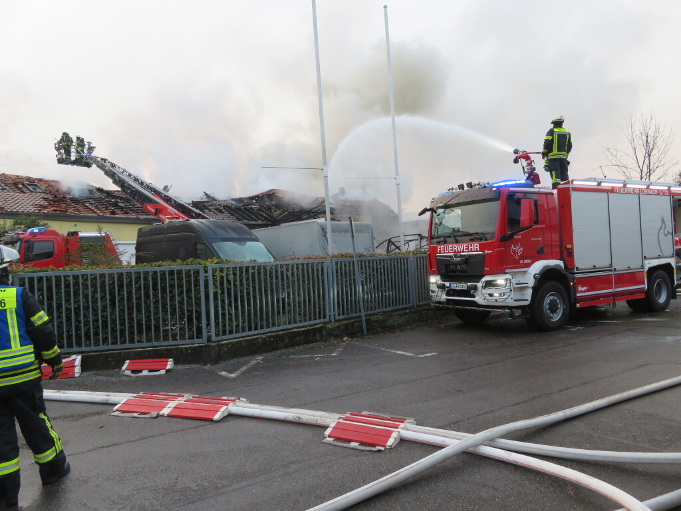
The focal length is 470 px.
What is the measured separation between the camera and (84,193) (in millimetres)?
21672

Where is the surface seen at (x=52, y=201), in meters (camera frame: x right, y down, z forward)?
(-12.08, -2.27, 19.66)

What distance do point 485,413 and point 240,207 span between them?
65.9 ft

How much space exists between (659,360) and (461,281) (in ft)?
11.1

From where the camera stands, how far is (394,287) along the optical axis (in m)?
10.4

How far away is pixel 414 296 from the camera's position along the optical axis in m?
10.8

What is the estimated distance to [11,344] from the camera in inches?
123

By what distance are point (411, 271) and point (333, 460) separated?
7.62m

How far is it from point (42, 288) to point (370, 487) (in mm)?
6226

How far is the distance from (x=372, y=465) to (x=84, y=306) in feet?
18.2

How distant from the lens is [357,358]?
7.24m

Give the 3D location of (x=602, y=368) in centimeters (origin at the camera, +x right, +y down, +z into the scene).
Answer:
(331, 143, 591)

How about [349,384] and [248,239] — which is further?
[248,239]

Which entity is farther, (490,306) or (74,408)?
(490,306)

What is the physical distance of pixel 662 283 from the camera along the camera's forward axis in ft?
35.7

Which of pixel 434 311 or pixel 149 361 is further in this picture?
pixel 434 311

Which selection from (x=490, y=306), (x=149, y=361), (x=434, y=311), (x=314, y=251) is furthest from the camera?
(x=314, y=251)

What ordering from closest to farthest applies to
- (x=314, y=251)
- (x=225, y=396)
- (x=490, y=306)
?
(x=225, y=396)
(x=490, y=306)
(x=314, y=251)

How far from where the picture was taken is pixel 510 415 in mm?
4320

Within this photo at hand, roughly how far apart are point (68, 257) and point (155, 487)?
6571mm

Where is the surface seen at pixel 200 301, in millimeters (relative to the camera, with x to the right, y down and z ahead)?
(-2181, 720, 7309)

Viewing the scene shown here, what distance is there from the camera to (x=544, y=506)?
9.15 feet

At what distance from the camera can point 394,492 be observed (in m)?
3.01
